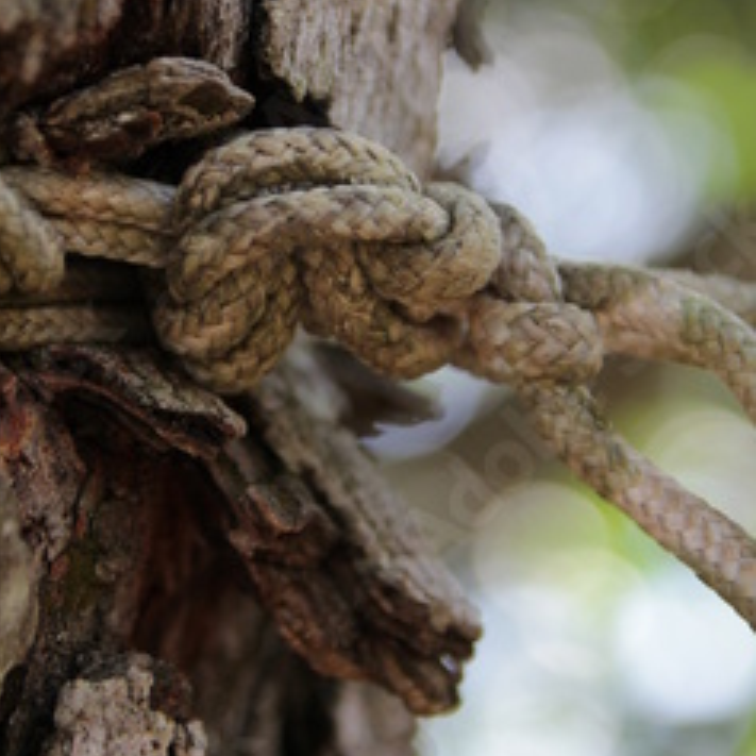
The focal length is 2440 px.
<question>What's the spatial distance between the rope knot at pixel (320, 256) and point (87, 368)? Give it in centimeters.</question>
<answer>3.0 centimetres</answer>
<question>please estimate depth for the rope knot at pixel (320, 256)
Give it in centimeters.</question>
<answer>26.9 centimetres</answer>
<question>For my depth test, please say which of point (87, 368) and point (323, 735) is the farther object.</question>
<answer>point (323, 735)</answer>
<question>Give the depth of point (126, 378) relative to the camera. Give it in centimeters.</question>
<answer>25.9 centimetres</answer>
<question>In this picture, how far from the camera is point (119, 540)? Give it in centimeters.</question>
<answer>27.6 centimetres</answer>
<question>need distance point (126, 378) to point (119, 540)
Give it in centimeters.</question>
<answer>2.6 centimetres</answer>
